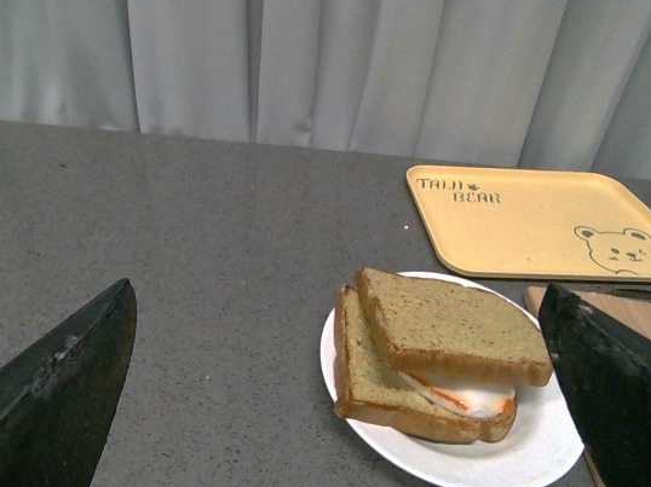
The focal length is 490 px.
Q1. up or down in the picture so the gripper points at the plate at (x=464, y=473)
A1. down

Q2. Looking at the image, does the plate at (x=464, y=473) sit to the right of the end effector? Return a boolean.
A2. True

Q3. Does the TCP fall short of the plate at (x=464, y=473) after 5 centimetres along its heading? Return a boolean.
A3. True

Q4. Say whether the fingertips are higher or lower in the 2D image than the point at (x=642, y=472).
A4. Higher

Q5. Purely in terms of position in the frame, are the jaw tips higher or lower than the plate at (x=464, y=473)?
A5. Higher

